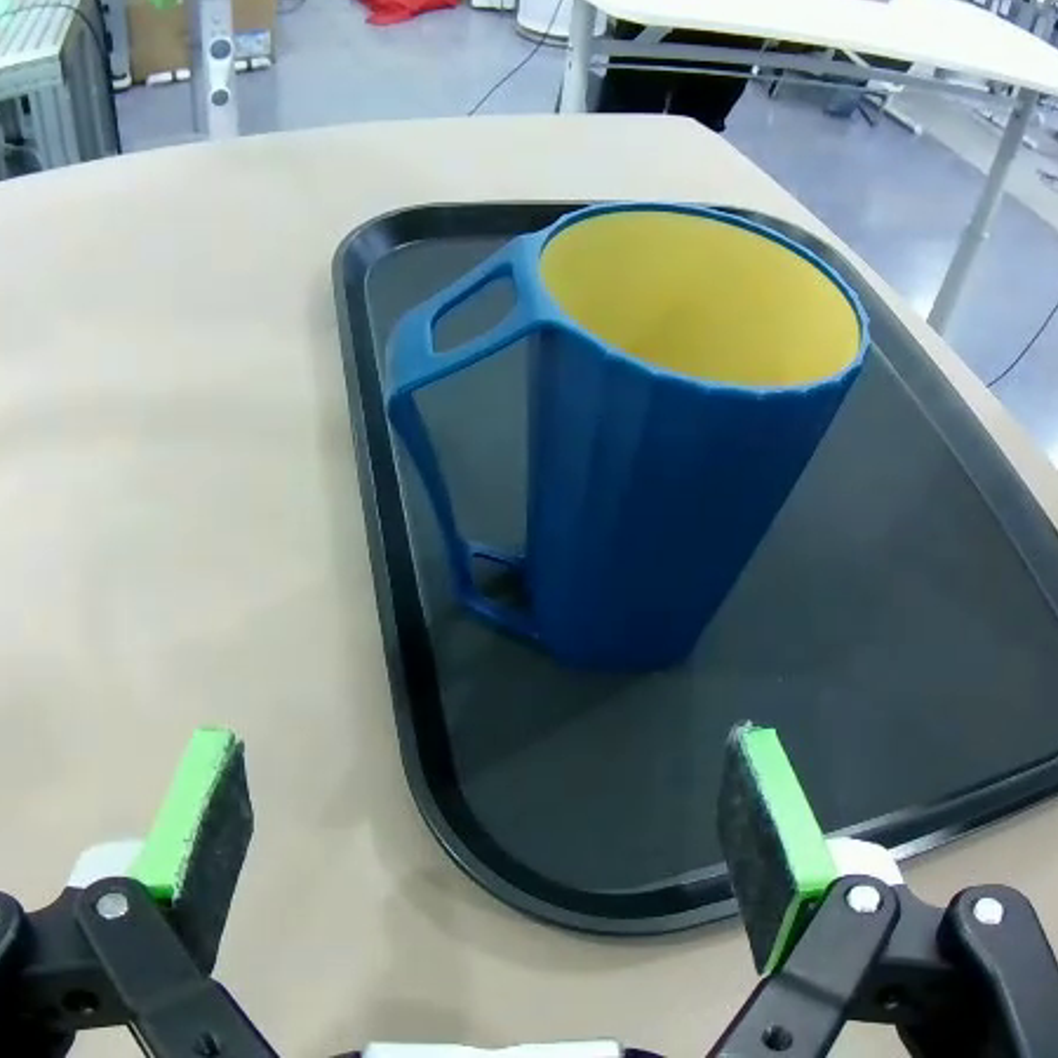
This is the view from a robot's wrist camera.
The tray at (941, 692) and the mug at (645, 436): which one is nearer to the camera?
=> The mug.
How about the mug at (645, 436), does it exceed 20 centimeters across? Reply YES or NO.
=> NO.
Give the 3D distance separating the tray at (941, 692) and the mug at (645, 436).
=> 163 millimeters.
